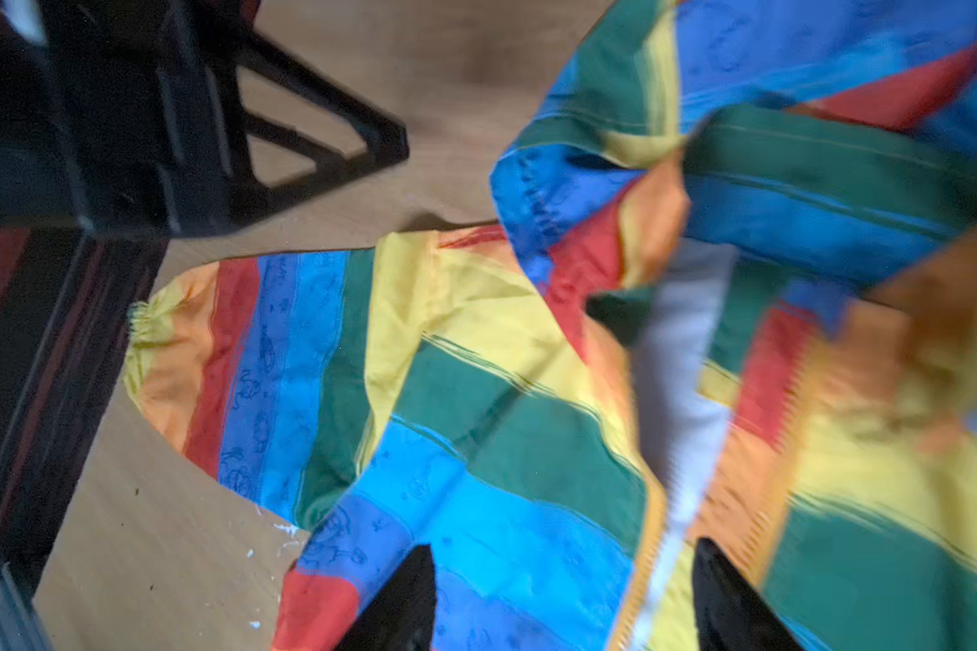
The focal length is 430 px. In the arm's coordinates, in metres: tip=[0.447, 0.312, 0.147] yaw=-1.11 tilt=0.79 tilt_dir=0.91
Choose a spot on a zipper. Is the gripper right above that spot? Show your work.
Zipper: pixel (641, 576)
Where the gripper would land: (651, 493)
Error right in the image ≈ -0.008 m
Error up in the image ≈ -0.035 m
Image right, in the arm's axes = (cos(yaw), sin(yaw)) = (cos(-1.11), sin(-1.11)) = (0.445, -0.896)
Image up, in the arm's axes = (-sin(yaw), cos(yaw)) = (0.896, 0.445)
Move = error right × image right + error up × image up = -0.008 × (0.445, -0.896) + (-0.035) × (0.896, 0.445) = (-0.035, -0.008) m
New position = tip + move = (0.447, 0.312) + (-0.035, -0.008) = (0.412, 0.304) m
Length of the move = √((-0.035)² + (-0.008)²) = 0.036 m
Lined up (within 0.02 m)? 0.036 ≥ 0.02, so no
